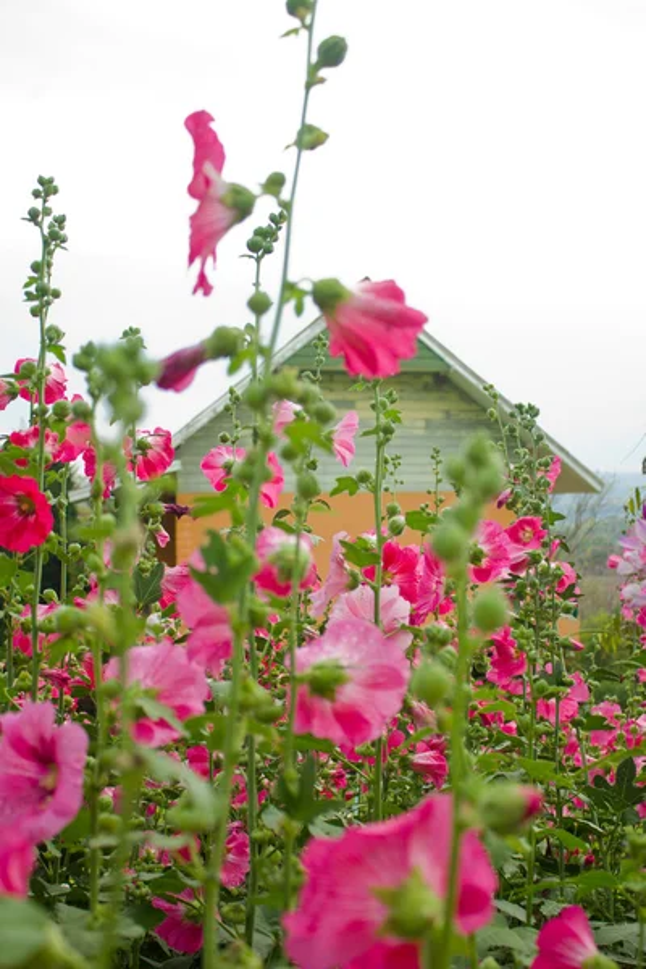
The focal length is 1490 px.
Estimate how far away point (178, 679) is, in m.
0.834
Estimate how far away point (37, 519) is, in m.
0.933
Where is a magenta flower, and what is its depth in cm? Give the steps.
Pixel: (210, 197)
Edge pixels: (205, 112), (212, 291)
Apparent size = √((212 - 205)² + (291 - 112)²) = 179 px
True size ≈ 10.0 cm
Distance from the camera = focal length × true size / apparent size = 1490 × 10.0 / 179 = 83.2 cm
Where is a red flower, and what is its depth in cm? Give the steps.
Pixel: (369, 325)
Edge pixels: (315, 283), (409, 357)
Apparent size = √((409 - 315)² + (357 - 283)²) = 120 px
True size ≈ 6.7 cm
Distance from the camera = focal length × true size / apparent size = 1490 × 6.7 / 120 = 83.2 cm
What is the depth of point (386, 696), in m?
0.830
